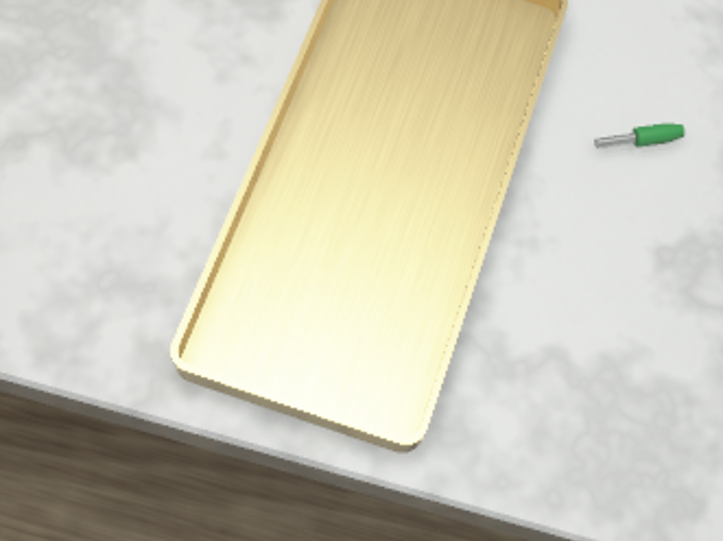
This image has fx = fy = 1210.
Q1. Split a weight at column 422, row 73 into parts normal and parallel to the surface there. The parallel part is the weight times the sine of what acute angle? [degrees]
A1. 0

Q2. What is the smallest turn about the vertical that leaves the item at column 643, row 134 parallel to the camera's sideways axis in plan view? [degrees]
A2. 10

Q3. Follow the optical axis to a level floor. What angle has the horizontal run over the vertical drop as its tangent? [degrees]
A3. 20

